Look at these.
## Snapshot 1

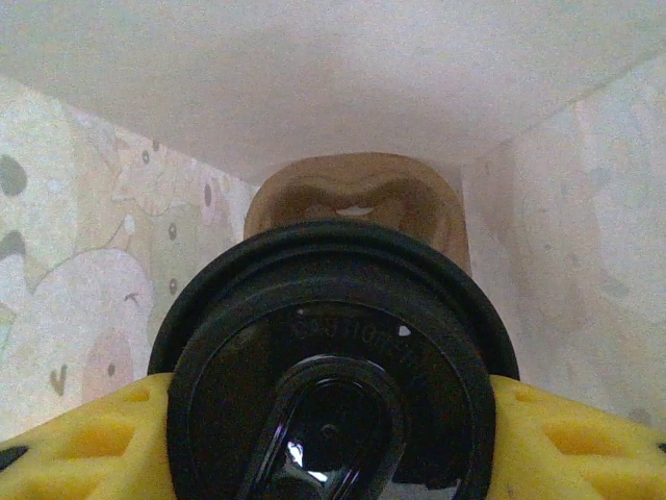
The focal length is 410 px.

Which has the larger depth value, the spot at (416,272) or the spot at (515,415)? spot at (416,272)
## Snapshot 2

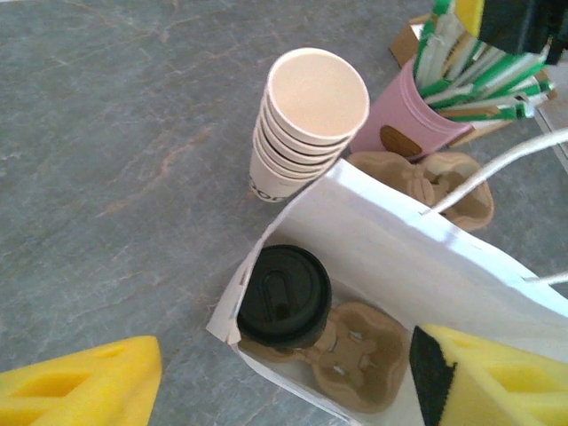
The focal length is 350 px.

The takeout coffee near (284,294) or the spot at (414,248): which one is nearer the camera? spot at (414,248)
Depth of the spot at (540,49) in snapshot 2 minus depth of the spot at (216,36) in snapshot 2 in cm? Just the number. -25.8
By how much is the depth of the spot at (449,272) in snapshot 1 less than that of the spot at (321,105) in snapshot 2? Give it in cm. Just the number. 19.8
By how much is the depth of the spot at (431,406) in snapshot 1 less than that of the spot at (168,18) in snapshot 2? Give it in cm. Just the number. 42.7
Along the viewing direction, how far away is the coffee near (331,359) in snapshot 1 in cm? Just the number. 7.8
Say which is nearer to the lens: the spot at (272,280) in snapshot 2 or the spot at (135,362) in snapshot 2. spot at (135,362) in snapshot 2
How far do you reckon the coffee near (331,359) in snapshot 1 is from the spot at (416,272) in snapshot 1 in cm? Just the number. 2.8
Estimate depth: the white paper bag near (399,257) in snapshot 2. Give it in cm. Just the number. 26.2
